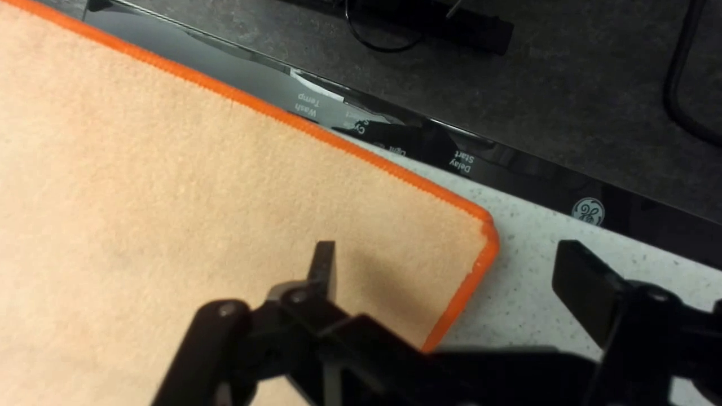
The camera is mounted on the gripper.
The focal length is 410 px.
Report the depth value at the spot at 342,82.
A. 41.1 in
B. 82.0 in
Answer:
A
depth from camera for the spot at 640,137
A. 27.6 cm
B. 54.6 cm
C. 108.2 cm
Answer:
C
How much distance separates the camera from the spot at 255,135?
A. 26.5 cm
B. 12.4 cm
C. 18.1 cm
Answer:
C
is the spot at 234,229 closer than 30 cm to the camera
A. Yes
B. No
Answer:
A
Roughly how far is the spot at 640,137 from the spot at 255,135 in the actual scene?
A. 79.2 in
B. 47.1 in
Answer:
B
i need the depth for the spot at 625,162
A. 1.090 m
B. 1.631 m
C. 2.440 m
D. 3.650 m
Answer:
A
